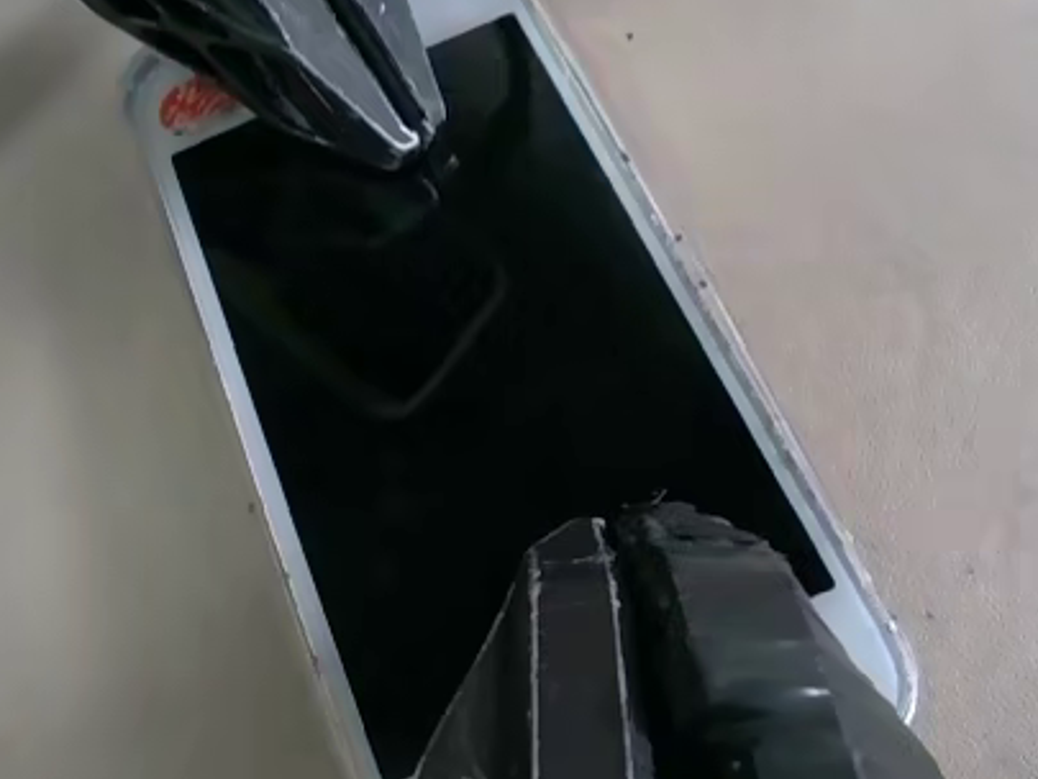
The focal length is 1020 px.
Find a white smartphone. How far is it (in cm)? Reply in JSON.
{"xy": [508, 372], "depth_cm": 12.0}
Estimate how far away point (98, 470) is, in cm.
12.9
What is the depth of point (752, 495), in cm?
11.2
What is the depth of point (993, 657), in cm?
10.7
